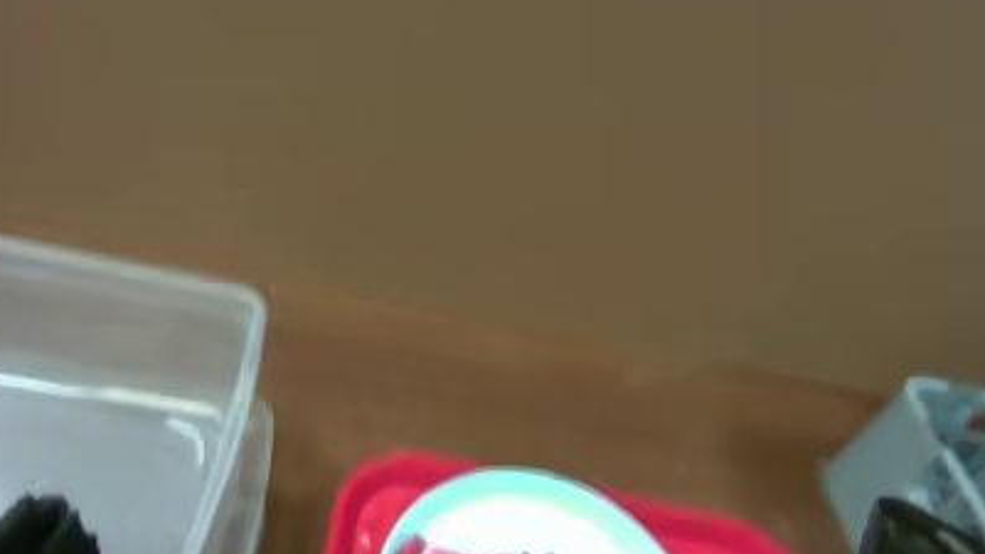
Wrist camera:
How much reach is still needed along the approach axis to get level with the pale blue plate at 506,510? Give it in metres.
0.294

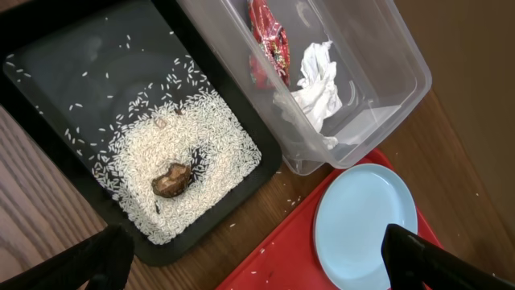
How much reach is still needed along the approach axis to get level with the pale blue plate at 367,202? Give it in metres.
0.246

